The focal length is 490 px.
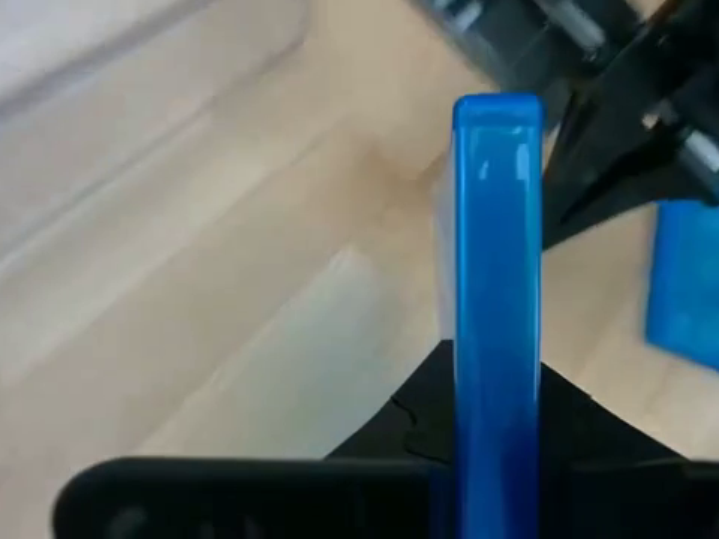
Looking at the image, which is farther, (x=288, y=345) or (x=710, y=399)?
(x=710, y=399)

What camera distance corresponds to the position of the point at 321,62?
26.3 centimetres

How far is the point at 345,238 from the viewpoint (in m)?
0.24

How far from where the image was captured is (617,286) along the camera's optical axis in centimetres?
28.5

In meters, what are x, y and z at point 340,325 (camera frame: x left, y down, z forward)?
(0.008, 0.027, 0.235)

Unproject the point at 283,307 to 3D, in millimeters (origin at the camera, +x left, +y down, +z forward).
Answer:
(34, 18, 229)

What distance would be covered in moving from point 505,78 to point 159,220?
0.21m

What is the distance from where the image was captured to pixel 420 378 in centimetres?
8.1

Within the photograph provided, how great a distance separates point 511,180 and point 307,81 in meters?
0.22

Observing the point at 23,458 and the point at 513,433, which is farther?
the point at 23,458

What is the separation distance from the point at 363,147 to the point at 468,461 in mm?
215

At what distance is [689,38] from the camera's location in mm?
153

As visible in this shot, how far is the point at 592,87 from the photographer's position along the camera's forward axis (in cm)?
18.0

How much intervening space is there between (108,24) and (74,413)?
0.571ft

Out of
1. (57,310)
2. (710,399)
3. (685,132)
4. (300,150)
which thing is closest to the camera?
(685,132)

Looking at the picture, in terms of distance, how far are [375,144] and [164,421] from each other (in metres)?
0.17

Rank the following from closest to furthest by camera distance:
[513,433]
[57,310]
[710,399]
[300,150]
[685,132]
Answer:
[513,433], [685,132], [57,310], [300,150], [710,399]

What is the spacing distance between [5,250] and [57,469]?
88mm

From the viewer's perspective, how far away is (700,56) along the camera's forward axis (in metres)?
0.15

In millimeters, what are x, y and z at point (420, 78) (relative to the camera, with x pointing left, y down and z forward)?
(-35, -110, 277)

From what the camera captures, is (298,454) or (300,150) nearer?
(298,454)

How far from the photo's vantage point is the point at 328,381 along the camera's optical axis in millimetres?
228

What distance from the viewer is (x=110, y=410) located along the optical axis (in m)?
0.20
